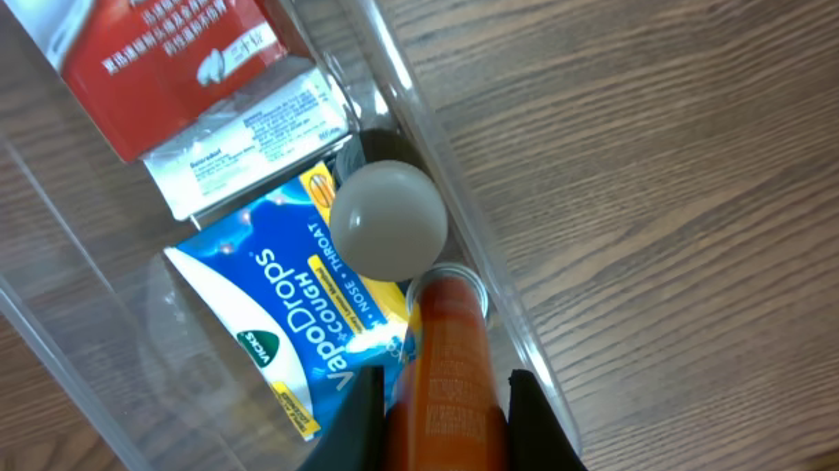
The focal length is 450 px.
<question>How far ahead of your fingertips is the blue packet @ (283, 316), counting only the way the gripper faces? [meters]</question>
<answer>0.089 meters</answer>
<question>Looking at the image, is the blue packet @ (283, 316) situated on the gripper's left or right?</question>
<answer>left</answer>
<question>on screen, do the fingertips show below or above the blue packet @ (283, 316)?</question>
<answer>below</answer>
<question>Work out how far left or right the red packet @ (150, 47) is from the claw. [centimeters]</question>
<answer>left 9.0 centimeters</answer>
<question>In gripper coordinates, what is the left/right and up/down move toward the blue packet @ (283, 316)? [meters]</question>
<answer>left 0.070 meters; down 0.046 meters</answer>
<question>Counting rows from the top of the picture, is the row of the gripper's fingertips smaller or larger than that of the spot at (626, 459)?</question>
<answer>smaller</answer>
